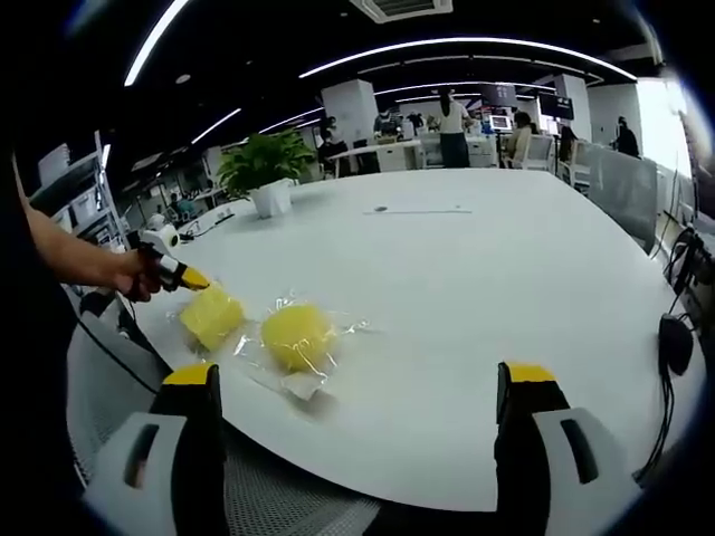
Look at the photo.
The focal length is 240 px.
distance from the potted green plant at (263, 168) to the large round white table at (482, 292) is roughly 77 centimeters
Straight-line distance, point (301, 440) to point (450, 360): 16 centimeters.
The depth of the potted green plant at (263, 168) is 73 centimeters.
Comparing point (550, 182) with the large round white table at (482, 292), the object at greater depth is point (550, 182).
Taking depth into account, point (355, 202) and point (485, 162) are 267 centimeters apart.
